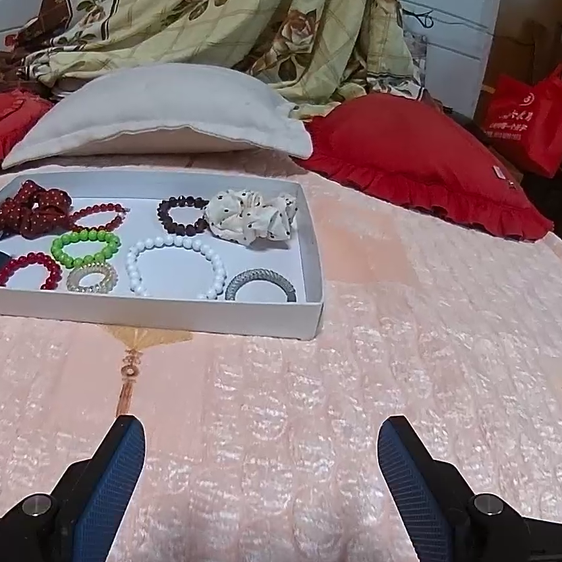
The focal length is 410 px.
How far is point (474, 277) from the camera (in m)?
0.379
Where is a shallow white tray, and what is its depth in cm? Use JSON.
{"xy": [120, 315], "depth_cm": 27.8}
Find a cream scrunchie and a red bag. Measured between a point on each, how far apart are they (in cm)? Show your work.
Cream scrunchie: at (255, 217), depth ≈ 34.4 cm
Red bag: at (538, 118), depth ≈ 81.6 cm
Gap across the image ≈ 90.9 cm
Depth gap = 81.6 − 34.4 = 47.2 cm
Total distance = √(gap across the image² + depth gap²) = √(90.9² + 47.2²) = 102.4 cm
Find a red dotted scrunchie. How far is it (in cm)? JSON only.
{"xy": [31, 210], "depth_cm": 35.8}
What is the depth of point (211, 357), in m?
0.273
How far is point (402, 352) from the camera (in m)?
0.290
